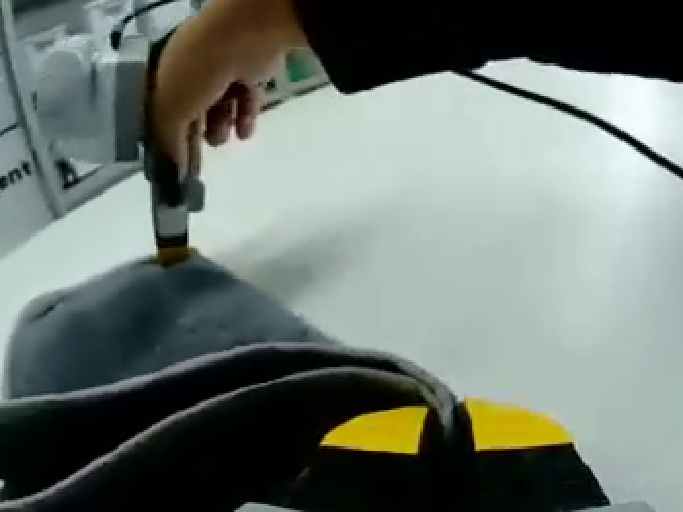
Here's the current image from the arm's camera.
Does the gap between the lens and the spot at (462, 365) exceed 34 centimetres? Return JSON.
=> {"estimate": false}
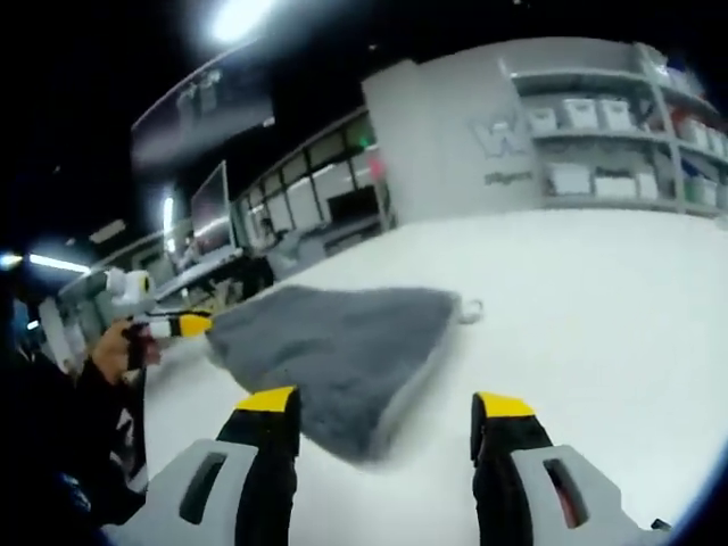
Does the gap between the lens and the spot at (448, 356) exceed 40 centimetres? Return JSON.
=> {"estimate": false}
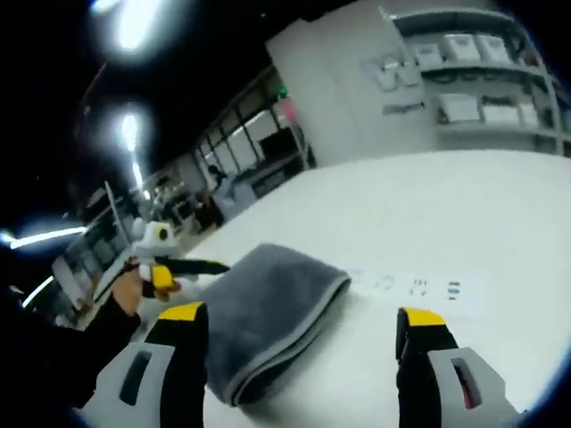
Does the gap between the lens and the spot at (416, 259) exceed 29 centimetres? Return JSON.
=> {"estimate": false}
